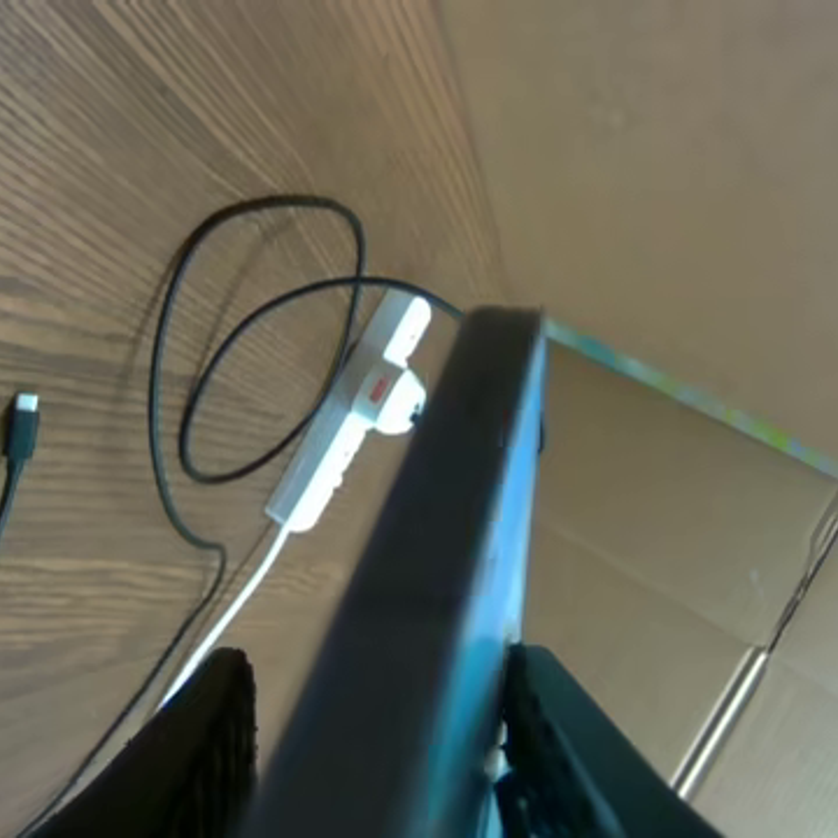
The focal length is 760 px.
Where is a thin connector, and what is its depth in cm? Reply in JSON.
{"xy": [19, 445], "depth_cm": 31.5}
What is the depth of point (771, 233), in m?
0.511
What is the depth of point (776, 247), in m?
0.523
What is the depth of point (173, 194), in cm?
33.3
